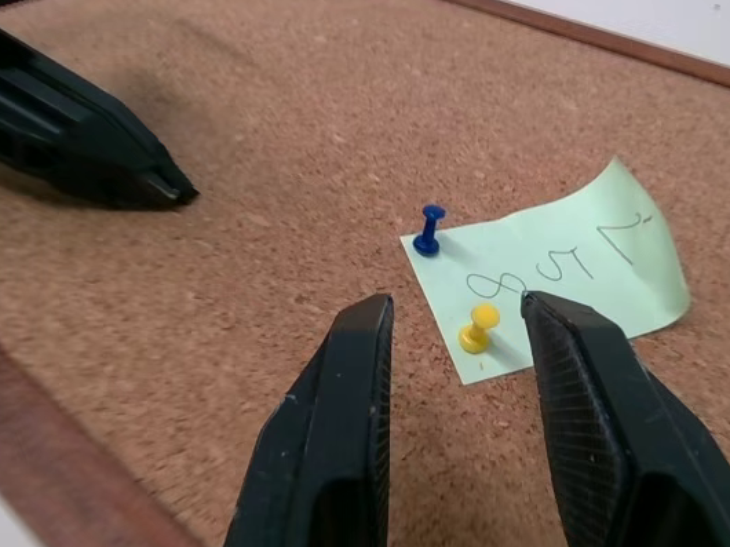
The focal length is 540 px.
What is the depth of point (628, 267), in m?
0.154
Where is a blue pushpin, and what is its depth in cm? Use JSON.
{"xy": [427, 230], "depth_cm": 15.0}
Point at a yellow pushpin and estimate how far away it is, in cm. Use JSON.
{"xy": [480, 329], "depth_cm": 13.0}
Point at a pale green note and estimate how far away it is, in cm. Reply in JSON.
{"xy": [558, 277], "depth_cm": 15.1}
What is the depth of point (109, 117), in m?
0.152
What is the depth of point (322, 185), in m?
0.175
